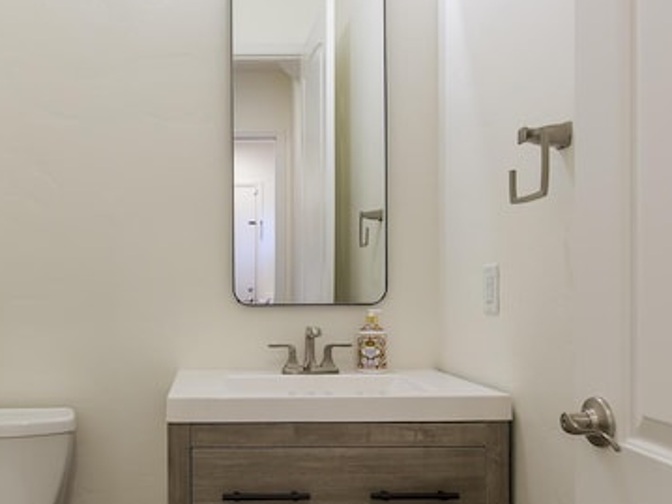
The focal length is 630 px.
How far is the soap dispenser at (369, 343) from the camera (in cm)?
182.9
